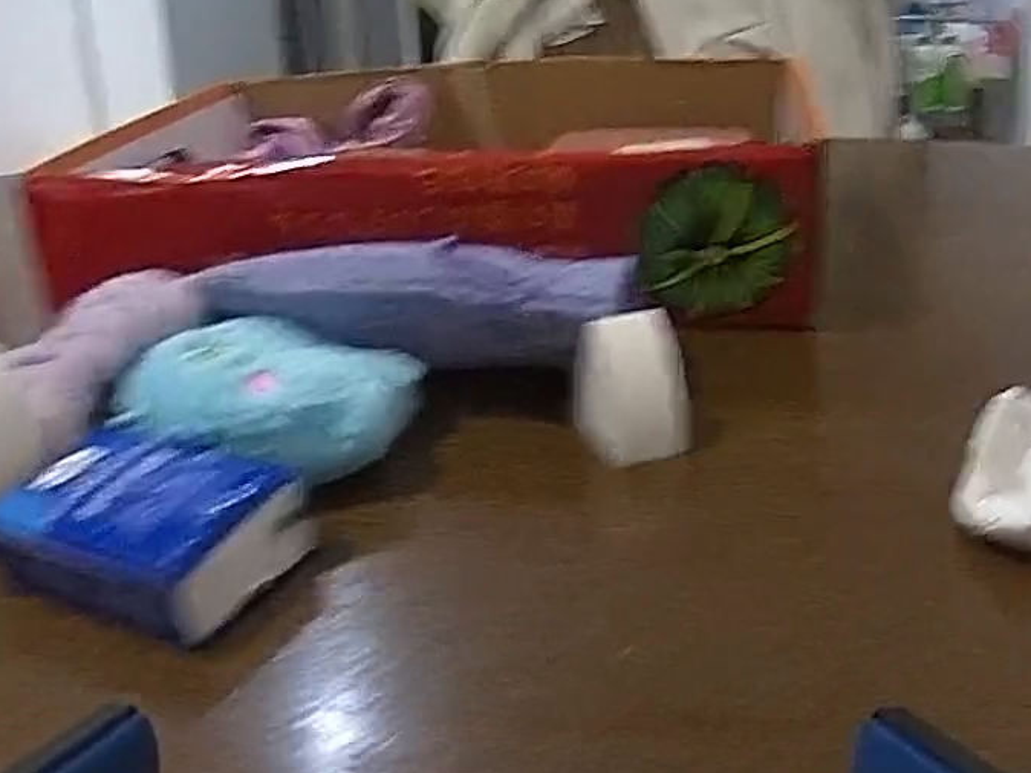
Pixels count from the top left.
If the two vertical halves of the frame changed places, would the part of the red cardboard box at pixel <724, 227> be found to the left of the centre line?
yes
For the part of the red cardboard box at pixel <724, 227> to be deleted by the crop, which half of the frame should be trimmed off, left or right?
right
